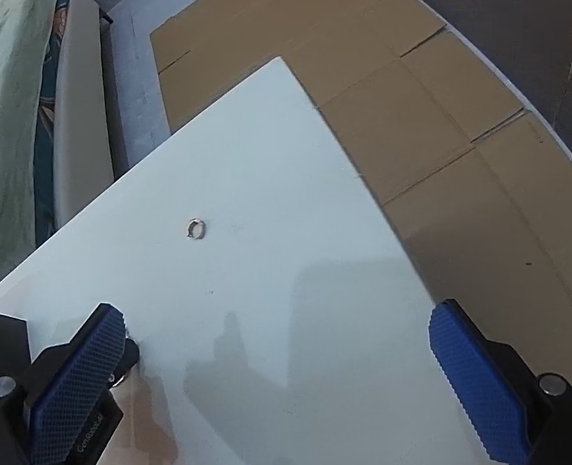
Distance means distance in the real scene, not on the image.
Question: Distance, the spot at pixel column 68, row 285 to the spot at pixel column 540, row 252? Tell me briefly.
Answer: Around 0.627 metres.

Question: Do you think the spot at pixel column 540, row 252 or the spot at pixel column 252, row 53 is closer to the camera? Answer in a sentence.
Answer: The closer one is the spot at pixel column 540, row 252.

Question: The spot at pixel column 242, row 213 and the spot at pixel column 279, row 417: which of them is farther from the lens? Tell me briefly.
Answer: The spot at pixel column 242, row 213 is further away.

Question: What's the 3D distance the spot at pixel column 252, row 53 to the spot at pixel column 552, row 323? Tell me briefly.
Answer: It comes to 0.892 metres.

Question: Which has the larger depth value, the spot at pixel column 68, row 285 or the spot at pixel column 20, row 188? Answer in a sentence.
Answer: The more distant is the spot at pixel column 20, row 188.

